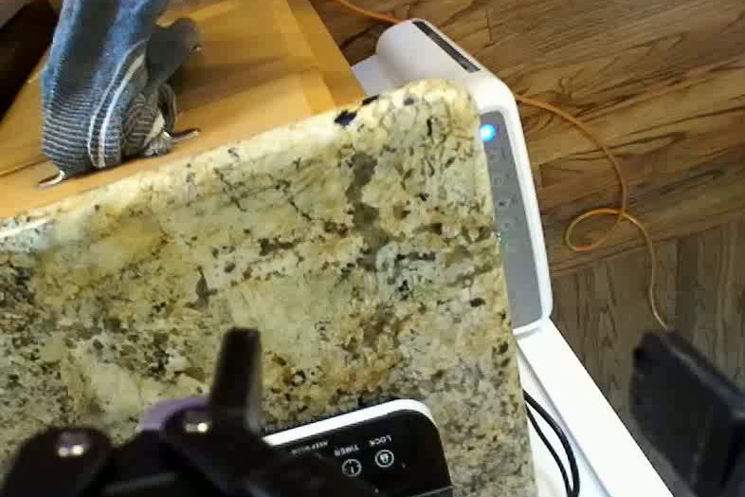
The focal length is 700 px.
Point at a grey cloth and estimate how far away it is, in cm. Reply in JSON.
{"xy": [105, 82], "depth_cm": 55.5}
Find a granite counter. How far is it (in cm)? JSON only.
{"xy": [281, 270], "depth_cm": 44.5}
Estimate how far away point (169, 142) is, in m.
0.556
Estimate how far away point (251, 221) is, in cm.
42.2
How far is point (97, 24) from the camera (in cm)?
60.1
